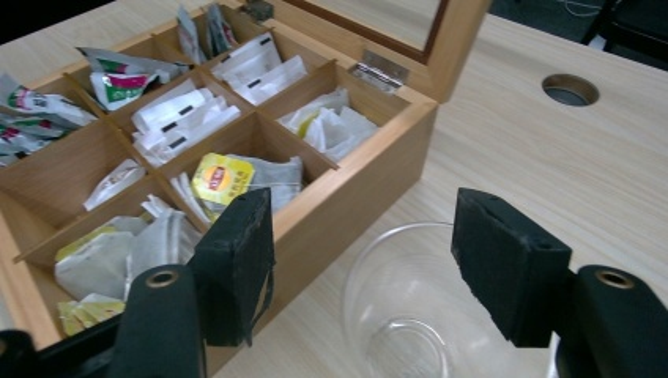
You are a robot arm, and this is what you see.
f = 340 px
object width the hinge at (377, 70)	0.019 m
the lid at (418, 19) ↔ the hinge at (377, 70) distance	0.231 m
depth of the lid at (418, 19)	0.413 m
